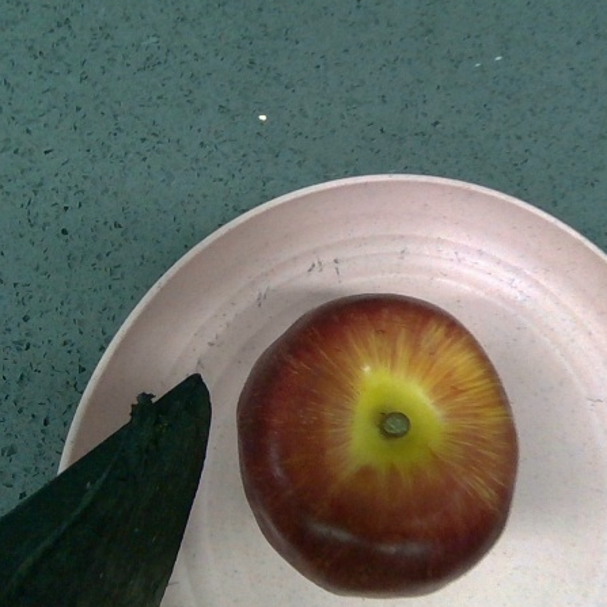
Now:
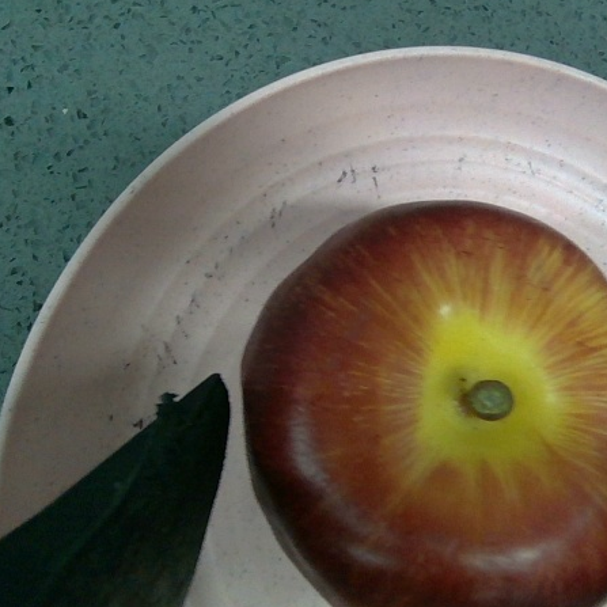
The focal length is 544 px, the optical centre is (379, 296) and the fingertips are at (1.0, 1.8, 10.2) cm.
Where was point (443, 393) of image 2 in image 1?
[367, 421]
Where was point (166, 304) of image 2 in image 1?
[179, 366]
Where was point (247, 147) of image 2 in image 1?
[240, 250]
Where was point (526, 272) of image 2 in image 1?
[419, 342]
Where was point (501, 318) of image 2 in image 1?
[403, 372]
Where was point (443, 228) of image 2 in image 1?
[368, 315]
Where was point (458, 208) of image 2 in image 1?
[379, 300]
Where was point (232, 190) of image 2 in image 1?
[229, 281]
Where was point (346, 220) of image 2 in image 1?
[314, 301]
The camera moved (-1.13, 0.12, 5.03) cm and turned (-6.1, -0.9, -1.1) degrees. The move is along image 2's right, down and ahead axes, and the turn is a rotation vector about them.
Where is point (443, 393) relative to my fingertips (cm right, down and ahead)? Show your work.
In image 1: (367, 421)
Lens distortion: small
Without the rotation = (367, 421) rotated by (6.1, 0.9, 1.1) degrees = (374, 361)
Disparity in x = 374 - 443 = -69 px
Pixels from centre = 374 - 379 = -5 px
Depth = (focal length × move right - pixels from centre × move ahead) / disparity = (544 × (-1.13) - (-5) × 5.03) / (-69) = (-614.72 - (-25.15)) / (-69) = -589.57 / (-69) = 8.5 cm
Right of the camera = (x - centre x) × depth / focal length = (443 - 379) × 8.5 / 544 = 1.0 cm
Down from the camera = (y - centre y) × depth / focal length = (393 - 296) × 8.5 / 544 = 1.5 cm
From the fingertips = (right, down, depth) - fingertips = (1.0, 1.5, 8.5) - (1.0, 1.8, 10.2) = (0.0, -0.3, -1.7) cm
Between the fingers? maybe
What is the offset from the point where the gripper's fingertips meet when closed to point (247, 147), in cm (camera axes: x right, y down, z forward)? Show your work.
In image 1: (240, 250)
Lens distortion: small
Without the rotation = (240, 250) rotated by (6.1, 0.9, 1.1) degrees = (249, 189)
Disparity in y = 189 - 147 = 42 px
Pixels from centre = 189 - 296 = -107 px
Depth = (focal length × move down - pixels from centre × move ahead) / disparity = (544 × 0.12 - (-107) × 5.03) / 42 = (65.28 - (-538.21)) / 42 = 603.49 / 42 = 14.4 cm
Right of the camera = (x - centre x) × depth / focal length = (247 - 379) × 14.4 / 544 = -3.5 cm
Down from the camera = (y - centre y) × depth / focal length = (147 - 296) × 14.4 / 544 = -3.9 cm
From the fingertips = (right, down, depth) - fingertips = (-3.5, -3.9, 14.4) - (1.0, 1.8, 10.2) = (-4.5, -5.7, 4.2) cm
Between the fingers? no
